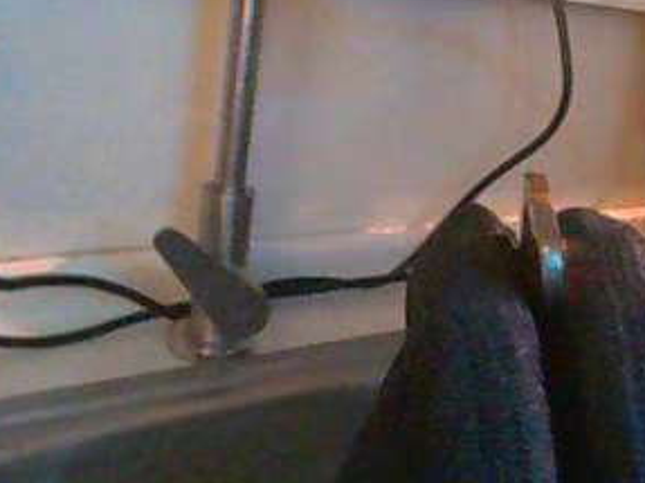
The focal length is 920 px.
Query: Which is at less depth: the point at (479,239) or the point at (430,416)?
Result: point at (430,416)
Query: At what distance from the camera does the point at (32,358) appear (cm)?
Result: 46.0
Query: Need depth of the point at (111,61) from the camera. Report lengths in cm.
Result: 45.2
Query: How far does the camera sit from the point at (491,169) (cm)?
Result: 62.6
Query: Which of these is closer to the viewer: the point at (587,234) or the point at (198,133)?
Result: point at (587,234)
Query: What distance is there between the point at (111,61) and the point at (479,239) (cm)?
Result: 39.1
